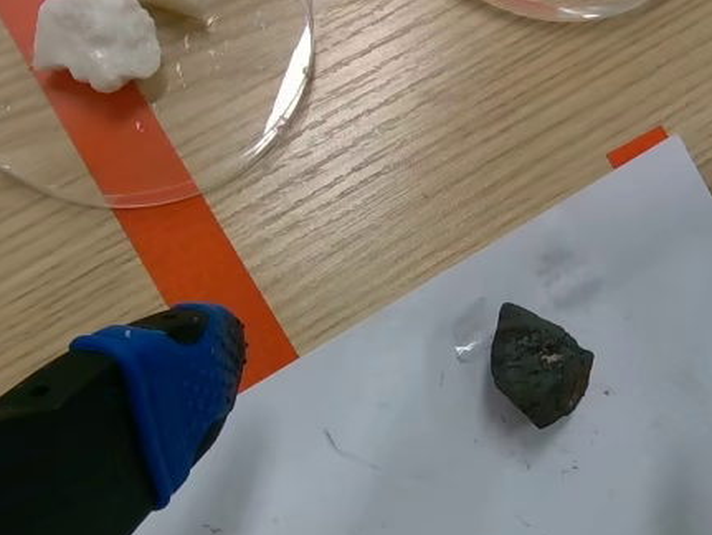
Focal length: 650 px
Input: Depth estimate for the surface at (x=296, y=476), please. [cm]
Output: 14.8 centimeters
Input: Depth estimate for the surface at (x=47, y=301), please. [cm]
Output: 15.8 centimeters
Input: Depth estimate for the surface at (x=346, y=314), please. [cm]
Output: 15.9 centimeters
Input: Depth estimate for the surface at (x=436, y=4), please. [cm]
Output: 18.3 centimeters
Input: Depth estimate for the surface at (x=136, y=433), please. [cm]
Output: 9.2 centimeters
Input: Depth estimate for the surface at (x=169, y=243), please. [cm]
Output: 16.2 centimeters
Input: What's the distance to the surface at (x=555, y=78) from the camera position, in cm?
Output: 17.8 centimeters
Input: I want to know how far the surface at (x=169, y=243) is from the surface at (x=436, y=4). [cm]
Output: 9.6 centimeters
